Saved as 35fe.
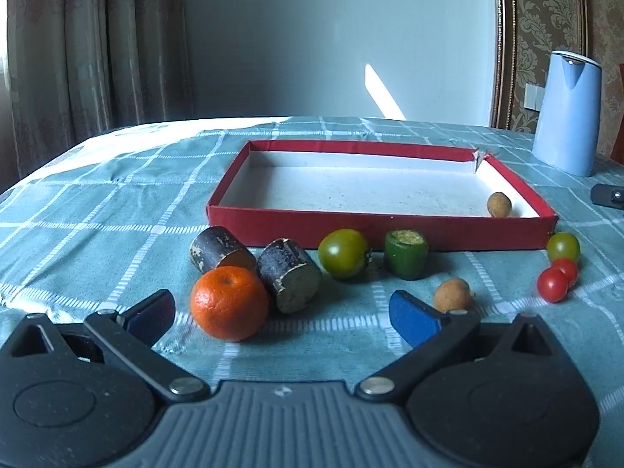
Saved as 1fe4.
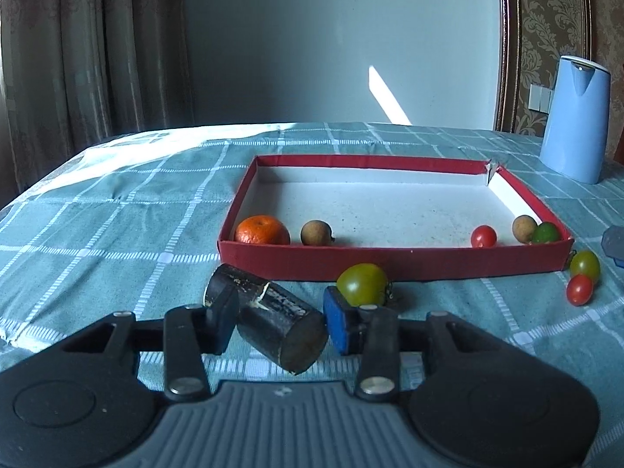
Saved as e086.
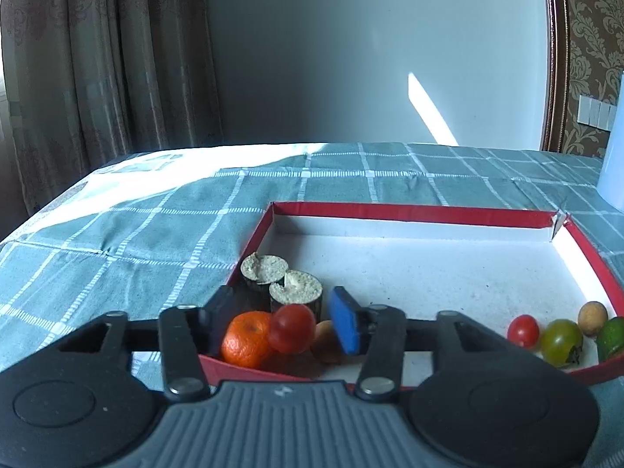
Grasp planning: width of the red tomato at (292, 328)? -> 2.5 cm
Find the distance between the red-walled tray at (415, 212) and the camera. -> 29.2 cm
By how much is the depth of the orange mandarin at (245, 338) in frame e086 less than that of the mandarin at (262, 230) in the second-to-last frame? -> 7.1 cm
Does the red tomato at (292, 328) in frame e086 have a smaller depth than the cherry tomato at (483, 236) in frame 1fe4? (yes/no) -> Yes
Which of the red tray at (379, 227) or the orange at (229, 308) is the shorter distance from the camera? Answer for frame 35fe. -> The orange
